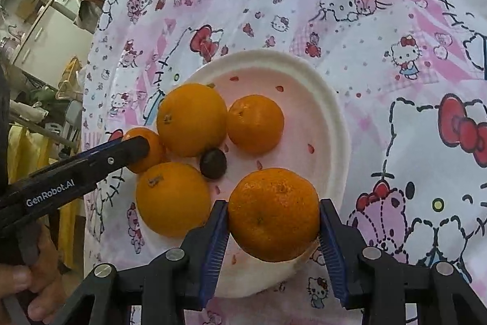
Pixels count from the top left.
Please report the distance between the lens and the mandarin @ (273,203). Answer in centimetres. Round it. Somewhere near 10cm.
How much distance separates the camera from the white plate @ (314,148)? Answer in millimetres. The depth is 173mm.
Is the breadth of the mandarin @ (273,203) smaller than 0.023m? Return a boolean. false
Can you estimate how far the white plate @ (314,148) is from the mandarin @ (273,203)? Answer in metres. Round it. About 0.08m apart.
